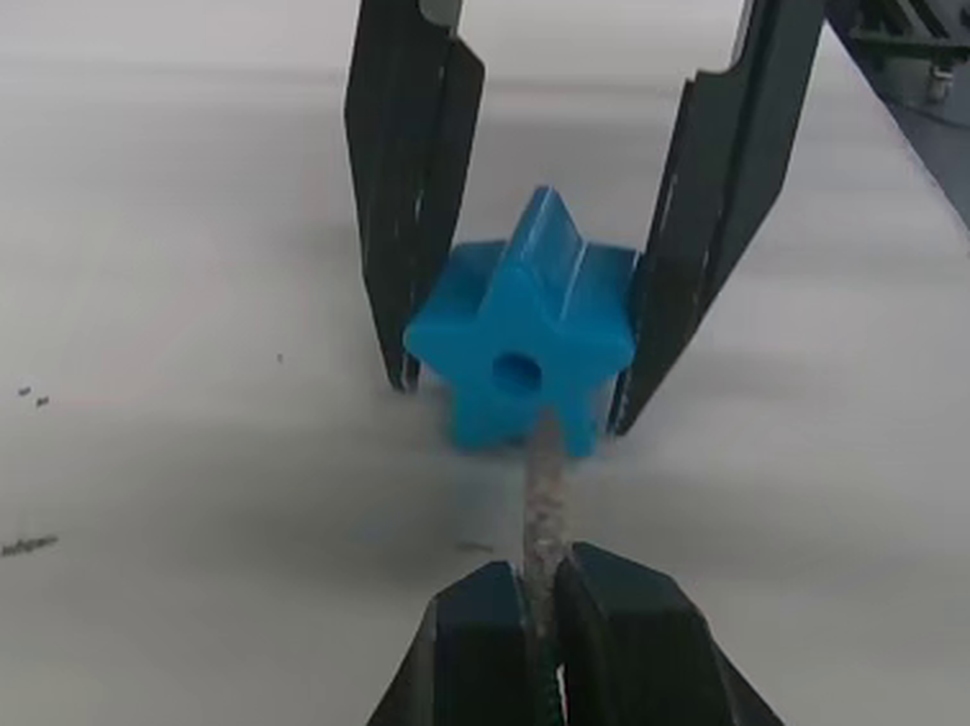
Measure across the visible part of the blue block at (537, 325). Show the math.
Physical span: about 3.7 cm
Edge pixels: (465, 447), (588, 242)
Span in pixels = sqrt((588 - 465)^2 + (447 - 242)^2) = 239 px
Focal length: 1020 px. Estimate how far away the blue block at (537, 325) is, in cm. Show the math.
Depth = focal length * physical span / span in pixels = 1020 * 3.7 / 239 = 15.8 cm
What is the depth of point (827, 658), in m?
0.132
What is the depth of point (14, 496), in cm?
14.8
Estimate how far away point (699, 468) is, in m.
0.158
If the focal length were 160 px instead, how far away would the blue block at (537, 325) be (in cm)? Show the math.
Depth = focal length * physical span / span in pixels = 160 * 3.7 / 239 = 2.5 cm
